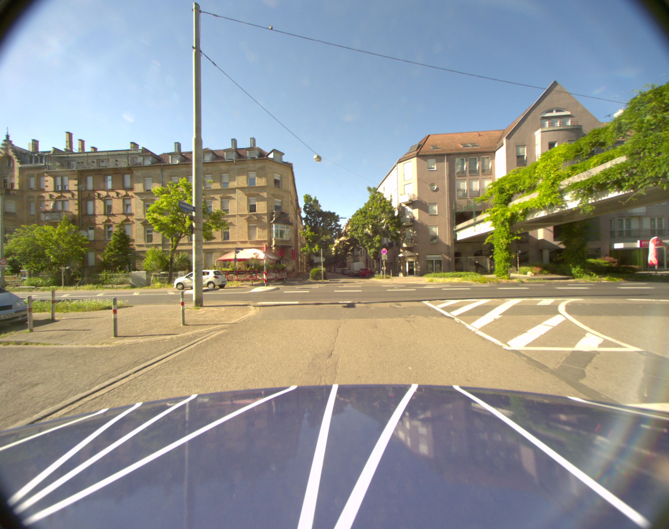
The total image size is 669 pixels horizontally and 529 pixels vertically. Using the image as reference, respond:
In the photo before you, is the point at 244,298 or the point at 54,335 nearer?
the point at 54,335

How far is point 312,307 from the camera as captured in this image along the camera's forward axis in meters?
8.88

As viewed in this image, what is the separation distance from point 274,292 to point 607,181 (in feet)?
58.5

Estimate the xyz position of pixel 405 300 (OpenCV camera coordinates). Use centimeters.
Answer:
(295, 144, 1002)

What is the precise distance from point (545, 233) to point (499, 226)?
1132cm

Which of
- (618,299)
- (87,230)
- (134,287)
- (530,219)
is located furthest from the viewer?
(87,230)

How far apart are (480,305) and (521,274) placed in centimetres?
2112

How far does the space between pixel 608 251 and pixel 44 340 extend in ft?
163

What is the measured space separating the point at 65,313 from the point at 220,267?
2340 centimetres

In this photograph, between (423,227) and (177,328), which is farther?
(423,227)

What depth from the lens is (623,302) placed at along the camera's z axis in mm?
8624

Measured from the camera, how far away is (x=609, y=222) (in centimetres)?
2790

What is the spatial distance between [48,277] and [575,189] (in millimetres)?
47871

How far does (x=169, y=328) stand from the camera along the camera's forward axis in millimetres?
6514

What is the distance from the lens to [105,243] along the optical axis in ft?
108

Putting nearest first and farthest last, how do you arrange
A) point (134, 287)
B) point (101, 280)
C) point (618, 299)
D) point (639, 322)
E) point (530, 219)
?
point (639, 322) → point (618, 299) → point (530, 219) → point (134, 287) → point (101, 280)

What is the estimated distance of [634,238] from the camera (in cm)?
2739

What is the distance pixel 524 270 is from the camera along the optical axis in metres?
24.2

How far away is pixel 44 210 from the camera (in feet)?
111

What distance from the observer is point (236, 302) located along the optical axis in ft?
35.3

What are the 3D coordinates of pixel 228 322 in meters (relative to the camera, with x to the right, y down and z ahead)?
(-3.23, 1.66, 7.05)

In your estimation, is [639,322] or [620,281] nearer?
[639,322]

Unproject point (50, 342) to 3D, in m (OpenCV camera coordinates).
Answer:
(-6.73, 1.77, 5.55)
